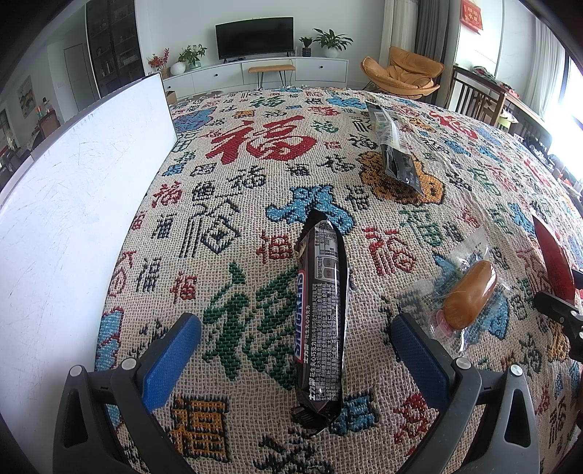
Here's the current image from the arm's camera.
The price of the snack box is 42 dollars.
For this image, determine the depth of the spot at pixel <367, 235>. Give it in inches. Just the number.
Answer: 5.6
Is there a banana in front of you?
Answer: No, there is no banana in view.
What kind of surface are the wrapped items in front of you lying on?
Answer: They are lying on a woven, patterned cloth.
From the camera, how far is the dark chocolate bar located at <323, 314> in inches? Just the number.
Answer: 3.6
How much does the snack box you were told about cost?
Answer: 42 dollars
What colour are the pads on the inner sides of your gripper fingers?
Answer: The pads are blue.
